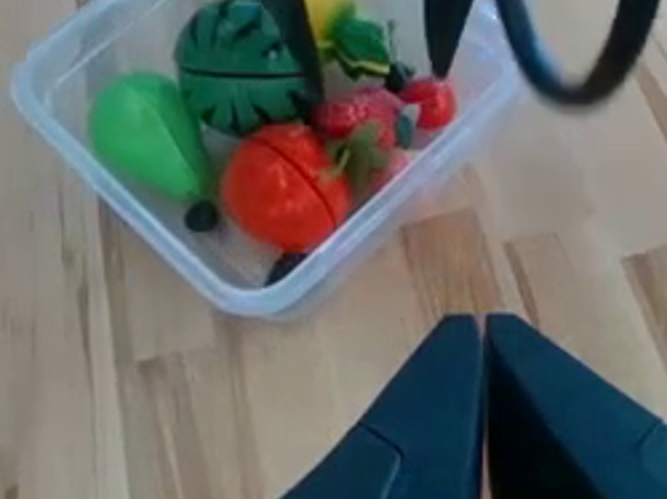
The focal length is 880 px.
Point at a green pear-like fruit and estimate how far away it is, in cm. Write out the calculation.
Pixel: (142, 129)
Edges: (126, 75), (162, 189)
Span in pixels = sqrt((162 - 126)**2 + (189 - 75)**2) = 120 px
Physical span ~ 5.4 cm
Distance = focal length * physical span / span in pixels = 880 * 5.4 / 120 = 39.6 cm
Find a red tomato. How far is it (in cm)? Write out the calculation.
Pixel: (278, 190)
Edges: (242, 144), (330, 233)
Span in pixels = sqrt((330 - 242)**2 + (233 - 144)**2) = 125 px
Physical span ~ 5.1 cm
Distance = focal length * physical span / span in pixels = 880 * 5.1 / 125 = 35.9 cm
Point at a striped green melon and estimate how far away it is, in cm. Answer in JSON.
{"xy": [238, 70], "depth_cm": 36.7}
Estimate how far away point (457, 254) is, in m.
0.39
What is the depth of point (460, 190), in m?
0.40
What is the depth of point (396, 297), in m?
0.38
